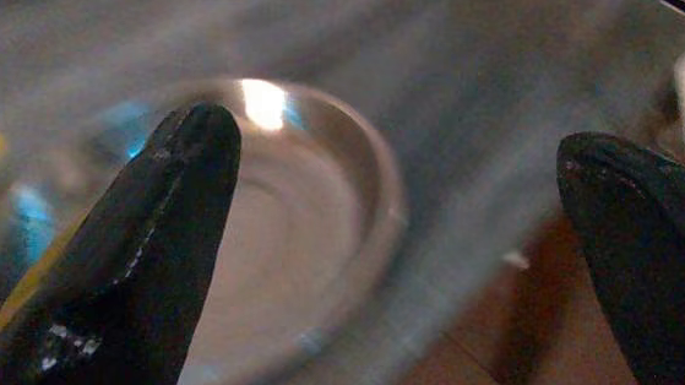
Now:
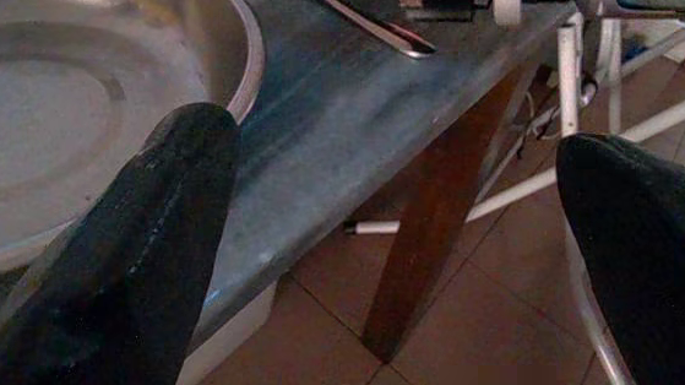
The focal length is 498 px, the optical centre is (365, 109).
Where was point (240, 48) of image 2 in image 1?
[375, 171]
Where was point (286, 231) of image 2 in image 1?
[425, 324]
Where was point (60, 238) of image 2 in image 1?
on the gripper
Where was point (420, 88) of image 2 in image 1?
[526, 183]
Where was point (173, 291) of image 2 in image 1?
on the gripper
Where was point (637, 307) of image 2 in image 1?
on the gripper
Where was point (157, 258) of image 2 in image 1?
on the gripper
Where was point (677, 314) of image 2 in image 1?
on the gripper
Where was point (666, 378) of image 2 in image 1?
on the gripper
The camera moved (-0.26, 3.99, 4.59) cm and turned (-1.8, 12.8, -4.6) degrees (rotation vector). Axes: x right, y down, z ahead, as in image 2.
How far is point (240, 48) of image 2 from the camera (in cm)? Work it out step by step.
Match in image 1: (375, 171)
Lens distortion: small
With the camera's turn undone = (375, 171) rotated by (1.8, -12.8, 4.6) degrees = (258, 152)
Shift in y = 152 - 48 = 104 px
Pixels from centre = 152 - 109 = 43 px
Depth = (focal length * move down - pixels from centre * move ahead) / shift = (498 * 3.99 - 43 * 4.59) / 104 = (1987.02 - 197.37) / 104 = 1789.65 / 104 = 17.2 cm
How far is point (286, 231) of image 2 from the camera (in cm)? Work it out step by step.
Match in image 1: (425, 324)
Lens distortion: small
With the camera's turn undone = (425, 324) rotated by (1.8, -12.8, 4.6) degrees = (297, 306)
Shift in y = 306 - 231 = 75 px
Pixels from centre = 306 - 109 = 197 px
Depth = (focal length * move down - pixels from centre * move ahead) / shift = (498 * 3.99 - 197 * 4.59) / 75 = (1987.02 - 904.23) / 75 = 1082.79 / 75 = 14.4 cm
